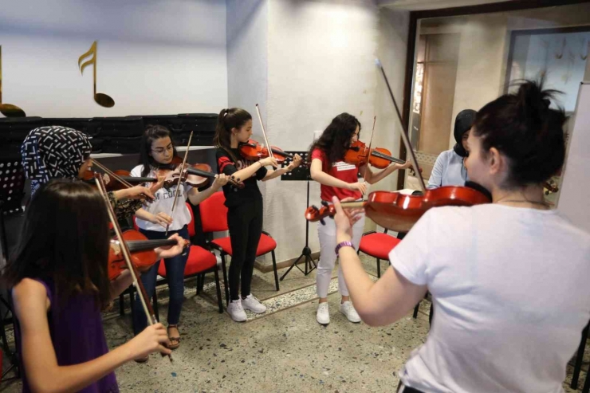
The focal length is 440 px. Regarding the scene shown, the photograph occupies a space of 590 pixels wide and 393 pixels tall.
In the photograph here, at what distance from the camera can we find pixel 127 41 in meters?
3.51

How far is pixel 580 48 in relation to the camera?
10.8 ft

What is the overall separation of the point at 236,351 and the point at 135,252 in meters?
1.31

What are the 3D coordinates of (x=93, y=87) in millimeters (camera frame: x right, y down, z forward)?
(-1555, -844, 3398)

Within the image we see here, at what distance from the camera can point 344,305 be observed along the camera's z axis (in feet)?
10.9

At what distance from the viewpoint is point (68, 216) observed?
48.8 inches

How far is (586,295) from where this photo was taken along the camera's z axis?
95cm

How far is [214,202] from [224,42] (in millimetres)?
1537

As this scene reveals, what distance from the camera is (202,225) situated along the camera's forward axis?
3510 mm

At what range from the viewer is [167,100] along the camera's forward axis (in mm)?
3768

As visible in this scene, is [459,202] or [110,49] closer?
[459,202]

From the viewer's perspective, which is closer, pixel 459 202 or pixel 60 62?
pixel 459 202

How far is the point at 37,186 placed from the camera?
2.08 metres

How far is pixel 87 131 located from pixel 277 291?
6.22ft

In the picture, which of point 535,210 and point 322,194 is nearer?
point 535,210

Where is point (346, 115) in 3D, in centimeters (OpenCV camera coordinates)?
(35, -55, 299)

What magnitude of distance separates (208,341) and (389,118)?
2.83 metres

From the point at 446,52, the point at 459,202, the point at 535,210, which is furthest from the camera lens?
the point at 446,52

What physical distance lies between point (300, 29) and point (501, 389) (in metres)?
3.29

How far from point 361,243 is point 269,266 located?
1.02 m

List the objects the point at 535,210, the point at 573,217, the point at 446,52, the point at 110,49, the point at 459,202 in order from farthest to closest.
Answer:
the point at 446,52 > the point at 110,49 > the point at 573,217 > the point at 459,202 > the point at 535,210

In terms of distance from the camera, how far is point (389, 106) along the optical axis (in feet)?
14.7

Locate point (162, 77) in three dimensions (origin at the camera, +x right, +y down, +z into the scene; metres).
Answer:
(-1.12, -1.00, 3.72)
